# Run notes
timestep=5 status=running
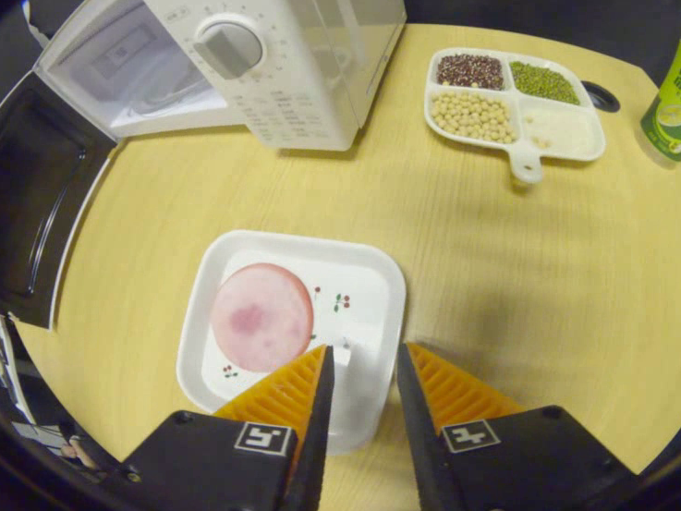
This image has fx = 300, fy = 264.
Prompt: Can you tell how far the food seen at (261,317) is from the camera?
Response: 18.2 cm

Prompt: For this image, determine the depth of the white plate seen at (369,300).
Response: 17.0 cm

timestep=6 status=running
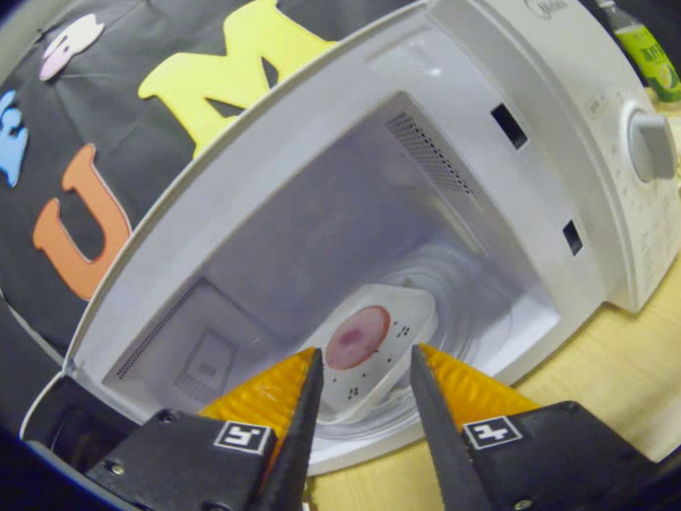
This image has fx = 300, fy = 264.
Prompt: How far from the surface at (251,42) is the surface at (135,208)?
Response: 42.8 cm

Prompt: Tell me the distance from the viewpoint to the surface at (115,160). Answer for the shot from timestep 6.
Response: 44.1 cm

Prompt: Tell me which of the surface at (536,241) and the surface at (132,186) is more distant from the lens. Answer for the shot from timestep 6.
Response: the surface at (132,186)

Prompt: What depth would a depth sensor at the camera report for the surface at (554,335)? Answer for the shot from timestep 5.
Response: 13.4 cm

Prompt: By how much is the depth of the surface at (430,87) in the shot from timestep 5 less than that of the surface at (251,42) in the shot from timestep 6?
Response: 20.5 cm

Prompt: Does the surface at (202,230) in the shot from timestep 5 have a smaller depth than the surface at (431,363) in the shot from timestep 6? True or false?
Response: false

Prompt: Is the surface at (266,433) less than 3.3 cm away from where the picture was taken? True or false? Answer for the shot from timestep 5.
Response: false

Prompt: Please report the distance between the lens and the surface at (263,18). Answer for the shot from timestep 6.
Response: 38.3 cm

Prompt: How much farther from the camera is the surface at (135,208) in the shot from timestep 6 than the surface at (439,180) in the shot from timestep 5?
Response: 28.8 cm

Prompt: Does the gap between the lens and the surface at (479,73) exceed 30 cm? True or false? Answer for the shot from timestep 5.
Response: false

